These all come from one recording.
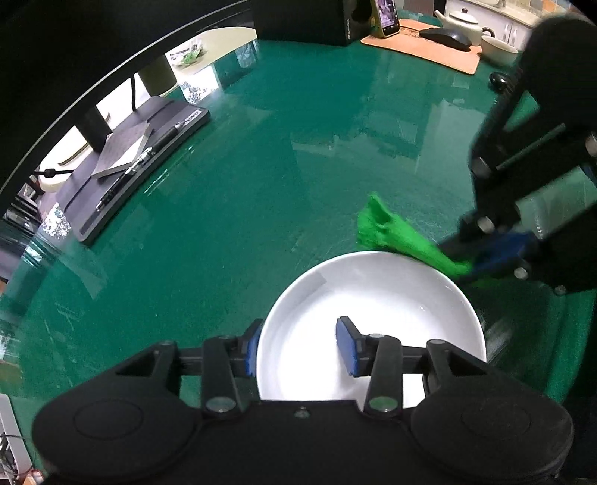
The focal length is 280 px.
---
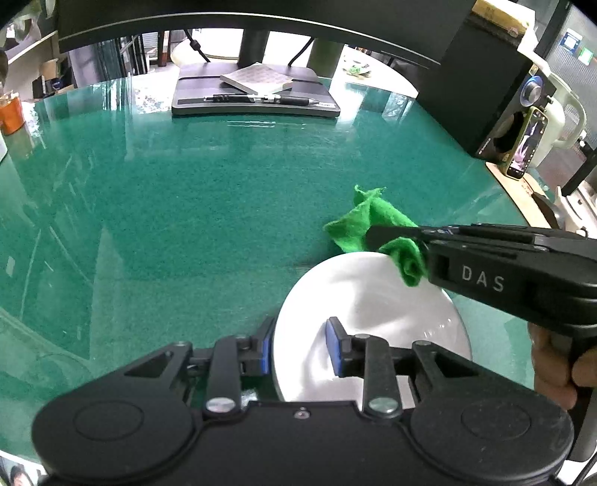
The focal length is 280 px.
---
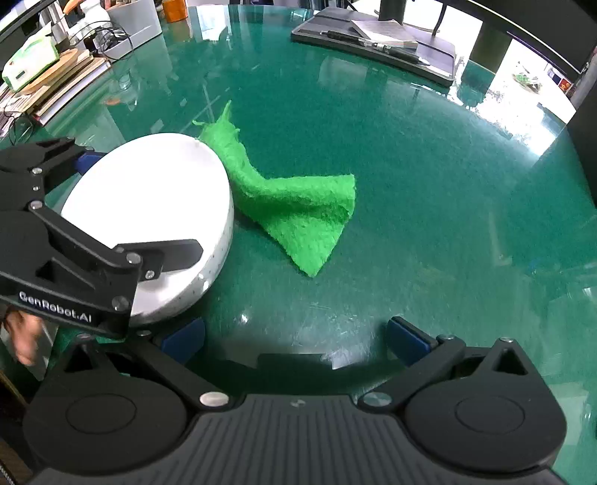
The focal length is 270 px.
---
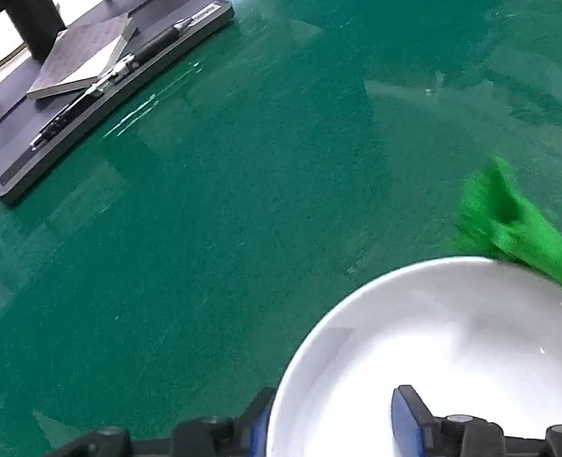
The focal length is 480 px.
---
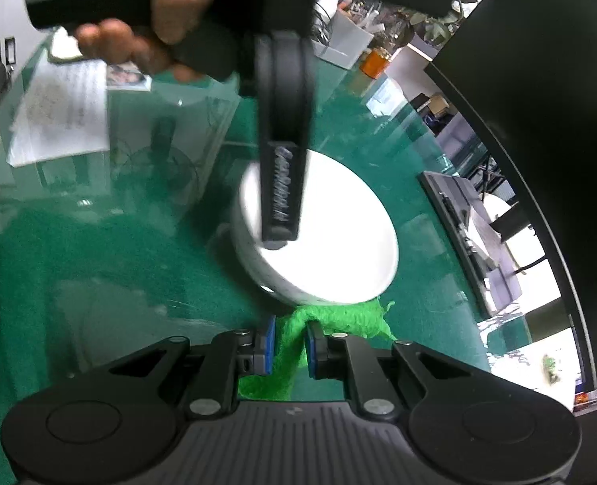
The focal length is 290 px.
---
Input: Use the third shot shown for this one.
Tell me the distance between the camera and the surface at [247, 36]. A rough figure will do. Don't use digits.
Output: thirty centimetres
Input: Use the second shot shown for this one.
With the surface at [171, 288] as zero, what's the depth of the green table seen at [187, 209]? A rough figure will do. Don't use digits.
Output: four centimetres
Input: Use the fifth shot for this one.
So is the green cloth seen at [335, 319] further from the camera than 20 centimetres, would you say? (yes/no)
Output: no
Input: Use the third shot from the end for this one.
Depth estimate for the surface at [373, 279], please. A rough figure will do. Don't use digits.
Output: sixteen centimetres
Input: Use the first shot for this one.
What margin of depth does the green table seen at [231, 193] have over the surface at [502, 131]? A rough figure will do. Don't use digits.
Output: seventeen centimetres
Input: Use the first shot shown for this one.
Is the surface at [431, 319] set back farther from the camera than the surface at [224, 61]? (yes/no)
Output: no
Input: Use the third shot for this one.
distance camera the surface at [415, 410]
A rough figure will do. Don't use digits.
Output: five centimetres
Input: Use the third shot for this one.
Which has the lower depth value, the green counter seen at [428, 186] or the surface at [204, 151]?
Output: the surface at [204, 151]
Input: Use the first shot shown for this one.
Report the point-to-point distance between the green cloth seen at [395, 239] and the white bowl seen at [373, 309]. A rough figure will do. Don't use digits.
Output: four centimetres
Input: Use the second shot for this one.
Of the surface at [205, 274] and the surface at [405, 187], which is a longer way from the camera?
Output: the surface at [405, 187]
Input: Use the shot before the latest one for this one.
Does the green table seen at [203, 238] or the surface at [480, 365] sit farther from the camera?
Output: the green table seen at [203, 238]
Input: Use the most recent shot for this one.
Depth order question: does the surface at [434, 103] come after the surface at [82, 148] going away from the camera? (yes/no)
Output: yes
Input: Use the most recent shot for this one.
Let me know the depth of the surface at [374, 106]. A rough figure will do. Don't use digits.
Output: forty-five centimetres
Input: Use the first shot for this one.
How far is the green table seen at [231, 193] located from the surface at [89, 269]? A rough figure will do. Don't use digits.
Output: seventeen centimetres
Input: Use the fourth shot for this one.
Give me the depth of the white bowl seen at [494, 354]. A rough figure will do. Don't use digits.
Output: fourteen centimetres
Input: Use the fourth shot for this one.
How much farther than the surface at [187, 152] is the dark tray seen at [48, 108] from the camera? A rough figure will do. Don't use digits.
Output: five centimetres
